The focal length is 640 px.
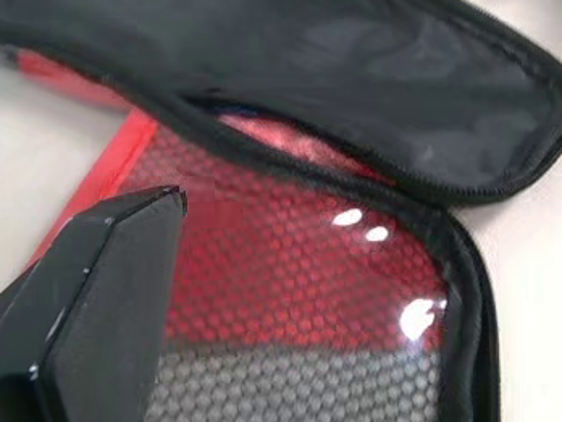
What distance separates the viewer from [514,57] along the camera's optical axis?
0.256 meters

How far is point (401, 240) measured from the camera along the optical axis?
0.191 m

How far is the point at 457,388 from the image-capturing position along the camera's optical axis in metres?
0.161

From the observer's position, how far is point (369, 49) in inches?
10.19

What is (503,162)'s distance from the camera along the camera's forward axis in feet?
0.703

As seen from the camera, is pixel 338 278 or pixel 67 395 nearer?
pixel 67 395

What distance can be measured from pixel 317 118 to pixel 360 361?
80 mm

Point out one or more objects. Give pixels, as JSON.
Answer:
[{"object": "fine mesh pocket", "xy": [294, 329]}]

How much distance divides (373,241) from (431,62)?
0.102 m

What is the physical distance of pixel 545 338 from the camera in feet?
0.582

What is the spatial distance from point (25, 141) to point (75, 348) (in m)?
0.174

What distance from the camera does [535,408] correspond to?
0.164 meters

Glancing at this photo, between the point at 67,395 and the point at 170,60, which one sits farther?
the point at 170,60

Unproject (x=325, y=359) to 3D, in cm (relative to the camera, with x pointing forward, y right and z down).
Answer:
(16.6, 1.2, 3.8)

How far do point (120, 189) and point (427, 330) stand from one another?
0.313 feet

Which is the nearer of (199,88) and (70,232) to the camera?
(70,232)

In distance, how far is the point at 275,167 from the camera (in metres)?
0.197

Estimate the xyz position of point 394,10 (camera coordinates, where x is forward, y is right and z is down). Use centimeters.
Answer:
(27.8, 5.1, -9.1)
